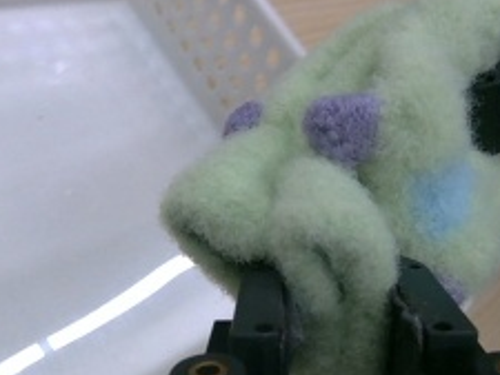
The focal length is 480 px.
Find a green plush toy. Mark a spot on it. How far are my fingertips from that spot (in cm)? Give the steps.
Where the fingertips would meet: at (334, 291), depth ≈ 11.4 cm
Green plush toy: at (347, 180), depth ≈ 9.1 cm
Forward = object depth − fingertip depth = 9.1 − 11.4 = -2.3 cm
Right of the fingertips ≈ 0.1 cm
Down from the fingertips ≈ -2.2 cm
Distance = √(forward² + right² + down²) = √((-2.3)² + 0.1² + (-2.2)²) = 3.2 cm
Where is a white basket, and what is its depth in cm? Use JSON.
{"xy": [21, 114], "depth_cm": 24.4}
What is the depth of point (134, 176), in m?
0.255
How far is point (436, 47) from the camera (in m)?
0.115
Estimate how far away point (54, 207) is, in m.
0.230
